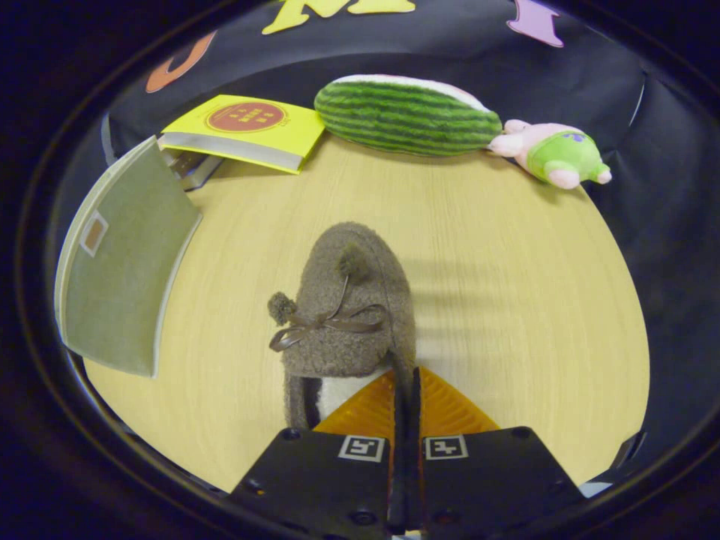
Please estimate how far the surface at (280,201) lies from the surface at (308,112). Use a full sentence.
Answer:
The 3D distance between the surface at (280,201) and the surface at (308,112) comes to 24.2 cm.
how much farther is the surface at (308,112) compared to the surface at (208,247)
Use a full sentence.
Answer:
Along the optical axis, the surface at (308,112) is offset behind the surface at (208,247) by 8.9 cm.
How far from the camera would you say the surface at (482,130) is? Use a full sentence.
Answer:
The camera depth at the surface at (482,130) is 25.2 cm.
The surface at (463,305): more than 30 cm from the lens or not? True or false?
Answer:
false
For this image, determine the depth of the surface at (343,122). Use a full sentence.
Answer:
Relative to the camera, the surface at (343,122) sits at a depth of 30.4 cm.
